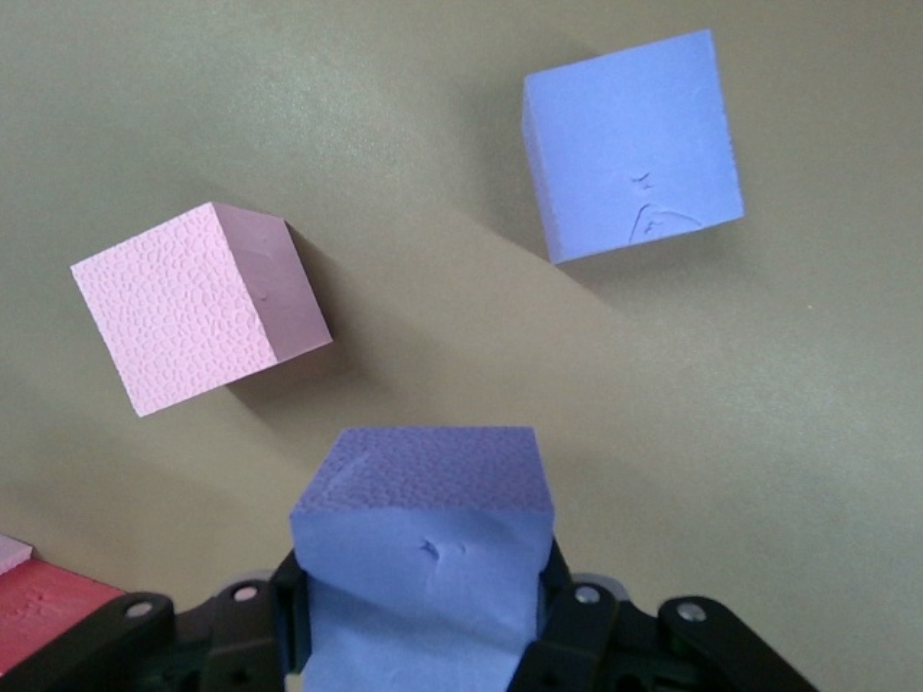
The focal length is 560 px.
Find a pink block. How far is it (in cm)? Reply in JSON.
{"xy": [202, 303], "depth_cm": 19.7}
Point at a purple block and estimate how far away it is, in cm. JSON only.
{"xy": [418, 535], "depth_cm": 12.6}
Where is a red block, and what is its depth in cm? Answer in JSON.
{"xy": [45, 613], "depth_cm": 25.9}
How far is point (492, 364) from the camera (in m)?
0.254
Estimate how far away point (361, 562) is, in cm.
12.8
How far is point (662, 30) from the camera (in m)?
0.230
